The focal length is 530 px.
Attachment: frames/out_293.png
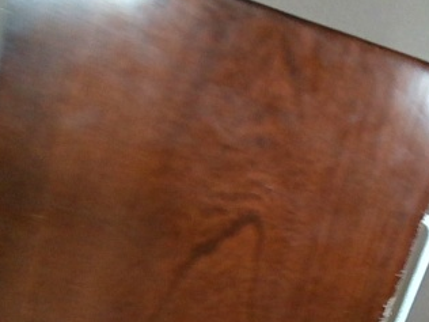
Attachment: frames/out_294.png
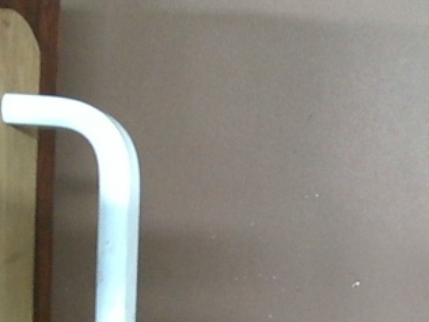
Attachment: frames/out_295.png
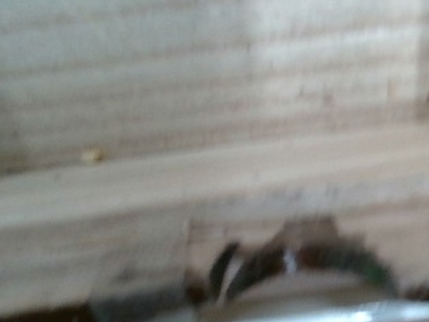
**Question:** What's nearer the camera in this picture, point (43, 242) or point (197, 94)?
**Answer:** point (43, 242)

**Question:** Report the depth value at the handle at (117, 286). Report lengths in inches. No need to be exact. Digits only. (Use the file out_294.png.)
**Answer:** 5

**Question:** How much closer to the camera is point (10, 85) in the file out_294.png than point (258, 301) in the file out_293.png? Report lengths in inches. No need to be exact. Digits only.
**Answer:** 7

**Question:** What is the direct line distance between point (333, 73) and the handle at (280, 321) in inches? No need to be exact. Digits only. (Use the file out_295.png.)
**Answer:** 3

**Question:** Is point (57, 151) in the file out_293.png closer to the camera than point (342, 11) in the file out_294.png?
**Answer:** nope

